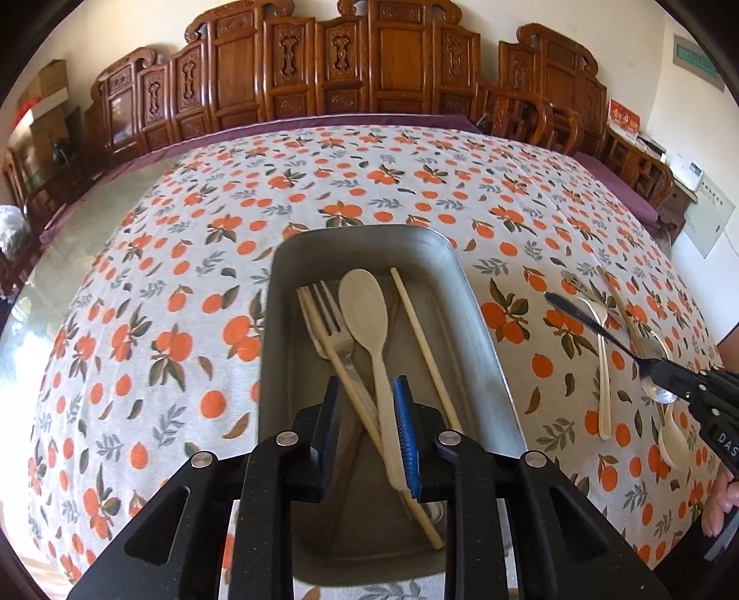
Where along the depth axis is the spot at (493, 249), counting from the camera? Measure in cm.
It's roughly 27 cm from the lens.
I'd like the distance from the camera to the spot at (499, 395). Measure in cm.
Around 13 cm.
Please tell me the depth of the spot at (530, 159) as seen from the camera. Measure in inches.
Roughly 18 in from the viewpoint.
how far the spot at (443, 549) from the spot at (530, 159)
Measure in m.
It comes to 0.65 m.
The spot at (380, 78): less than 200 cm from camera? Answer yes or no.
Yes
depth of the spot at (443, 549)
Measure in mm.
Maybe 118 mm.
